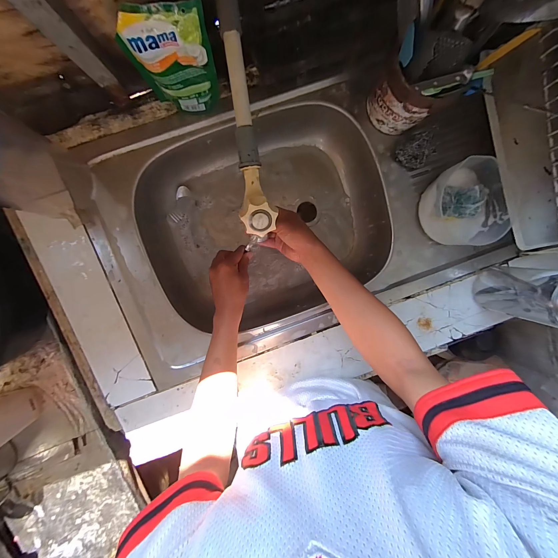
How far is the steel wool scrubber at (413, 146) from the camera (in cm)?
48.2
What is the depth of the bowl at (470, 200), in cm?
47.7
